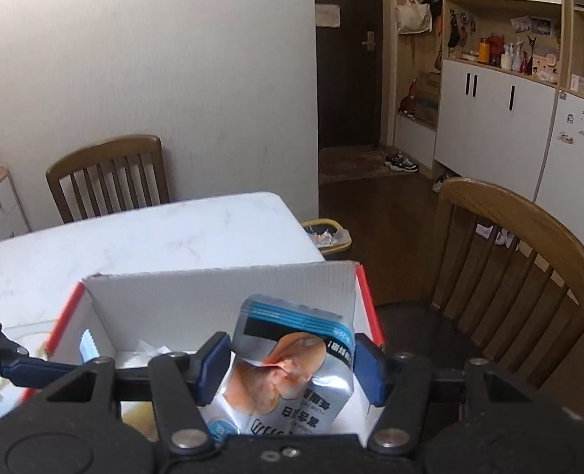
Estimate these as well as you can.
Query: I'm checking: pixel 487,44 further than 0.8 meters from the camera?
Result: Yep.
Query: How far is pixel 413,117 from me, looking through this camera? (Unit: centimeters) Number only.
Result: 260.6
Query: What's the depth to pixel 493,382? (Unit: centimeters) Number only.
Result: 7.5
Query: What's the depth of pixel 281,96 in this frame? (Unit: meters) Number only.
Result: 1.222
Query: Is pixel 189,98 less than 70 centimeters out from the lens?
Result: Nope.
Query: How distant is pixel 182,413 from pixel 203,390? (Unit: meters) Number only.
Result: 0.032
